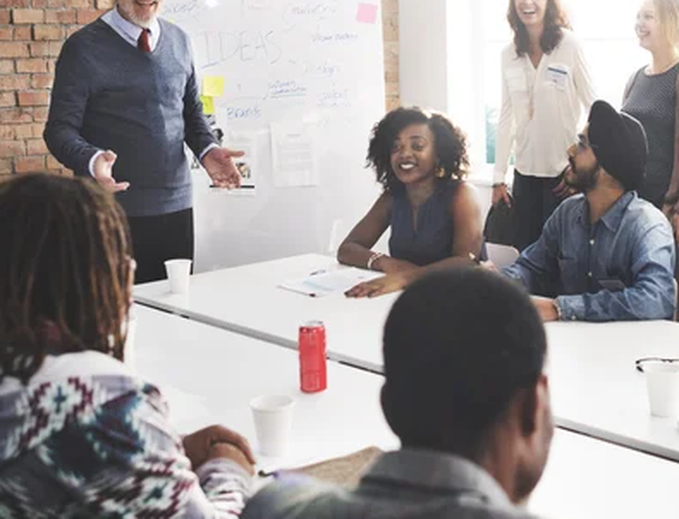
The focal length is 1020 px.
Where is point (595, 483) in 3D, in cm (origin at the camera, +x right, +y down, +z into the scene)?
(42, 37, 172)

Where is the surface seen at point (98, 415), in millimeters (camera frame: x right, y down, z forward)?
(-269, 174, 1131)

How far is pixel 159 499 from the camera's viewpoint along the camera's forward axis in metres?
1.17

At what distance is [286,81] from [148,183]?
1.40 meters

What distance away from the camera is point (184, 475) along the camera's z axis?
3.99 ft

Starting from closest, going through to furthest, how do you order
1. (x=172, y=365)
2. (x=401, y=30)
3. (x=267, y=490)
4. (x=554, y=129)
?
(x=267, y=490), (x=172, y=365), (x=554, y=129), (x=401, y=30)

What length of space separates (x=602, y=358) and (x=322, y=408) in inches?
27.9

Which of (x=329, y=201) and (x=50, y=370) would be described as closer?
(x=50, y=370)

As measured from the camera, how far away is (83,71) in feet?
12.6

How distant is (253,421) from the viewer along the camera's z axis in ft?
6.58

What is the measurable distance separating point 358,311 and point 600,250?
730 millimetres

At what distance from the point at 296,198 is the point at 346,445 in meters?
3.40

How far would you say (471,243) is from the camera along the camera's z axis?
3469mm

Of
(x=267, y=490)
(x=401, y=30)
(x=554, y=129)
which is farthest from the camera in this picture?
(x=401, y=30)

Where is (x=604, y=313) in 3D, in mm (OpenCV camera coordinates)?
(699, 143, 2731)

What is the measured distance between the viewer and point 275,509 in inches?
39.8

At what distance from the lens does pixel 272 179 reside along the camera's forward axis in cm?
517

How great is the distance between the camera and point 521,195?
4.85 m

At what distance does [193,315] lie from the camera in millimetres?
3004

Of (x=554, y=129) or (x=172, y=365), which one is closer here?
(x=172, y=365)

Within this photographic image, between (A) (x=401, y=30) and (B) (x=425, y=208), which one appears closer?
(B) (x=425, y=208)

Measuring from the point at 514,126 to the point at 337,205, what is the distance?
103cm

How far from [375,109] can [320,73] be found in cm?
38
